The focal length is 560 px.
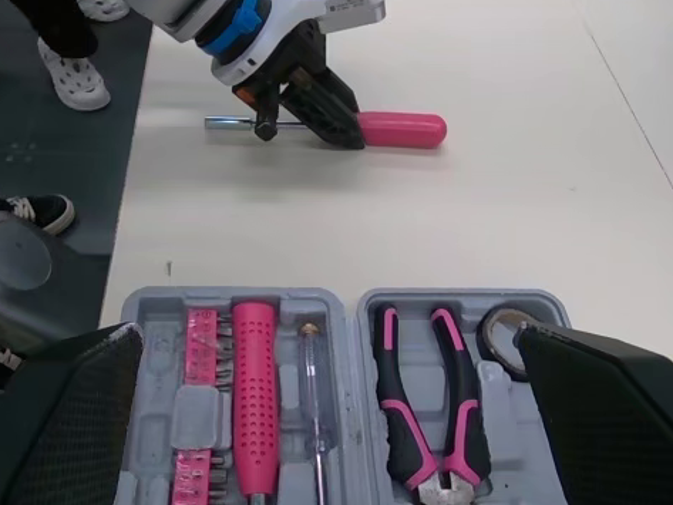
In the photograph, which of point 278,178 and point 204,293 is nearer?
point 204,293

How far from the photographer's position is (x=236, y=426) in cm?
26.4

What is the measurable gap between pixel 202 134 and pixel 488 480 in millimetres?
296

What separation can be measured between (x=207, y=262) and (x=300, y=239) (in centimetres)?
6.1

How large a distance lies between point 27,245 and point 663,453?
0.43m

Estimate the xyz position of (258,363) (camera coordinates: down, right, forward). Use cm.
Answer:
(5.7, -4.1, 28.3)

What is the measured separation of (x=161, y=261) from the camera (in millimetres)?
338

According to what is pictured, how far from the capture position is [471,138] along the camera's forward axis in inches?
16.89

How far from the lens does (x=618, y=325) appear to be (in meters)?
0.34

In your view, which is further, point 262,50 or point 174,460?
point 262,50

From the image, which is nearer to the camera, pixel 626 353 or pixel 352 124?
pixel 626 353

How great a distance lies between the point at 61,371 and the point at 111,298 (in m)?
0.27

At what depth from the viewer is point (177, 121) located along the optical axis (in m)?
0.41

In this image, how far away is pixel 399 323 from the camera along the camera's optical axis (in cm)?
31.7

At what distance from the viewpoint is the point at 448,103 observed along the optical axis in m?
0.45

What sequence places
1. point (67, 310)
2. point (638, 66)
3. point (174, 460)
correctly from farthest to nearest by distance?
point (638, 66), point (67, 310), point (174, 460)

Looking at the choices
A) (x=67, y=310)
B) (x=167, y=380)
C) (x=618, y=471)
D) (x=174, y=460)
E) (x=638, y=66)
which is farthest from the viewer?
(x=638, y=66)

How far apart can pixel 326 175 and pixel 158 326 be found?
0.522ft

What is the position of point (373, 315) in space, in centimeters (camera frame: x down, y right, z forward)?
(3.6, 2.0, 31.8)

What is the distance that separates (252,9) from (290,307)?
0.590 feet

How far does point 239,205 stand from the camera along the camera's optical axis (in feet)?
1.21

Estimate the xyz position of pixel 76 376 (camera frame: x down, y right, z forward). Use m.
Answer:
(0.016, -0.034, 0.069)

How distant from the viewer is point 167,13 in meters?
0.33
